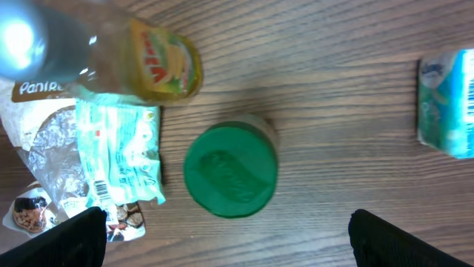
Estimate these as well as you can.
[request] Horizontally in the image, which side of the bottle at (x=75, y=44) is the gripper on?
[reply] right
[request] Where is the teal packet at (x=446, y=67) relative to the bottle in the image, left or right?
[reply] right
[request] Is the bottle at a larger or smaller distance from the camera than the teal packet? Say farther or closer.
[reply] closer
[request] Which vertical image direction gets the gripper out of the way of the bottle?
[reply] down
